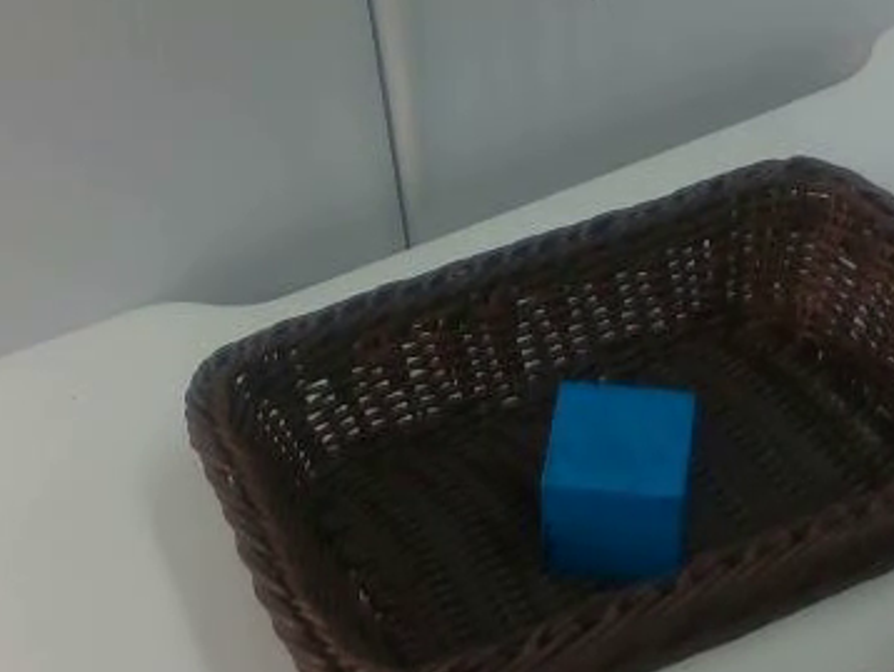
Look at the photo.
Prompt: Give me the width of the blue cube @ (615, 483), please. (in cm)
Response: 4.8 centimetres.

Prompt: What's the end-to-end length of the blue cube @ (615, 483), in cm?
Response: 6.9 centimetres.

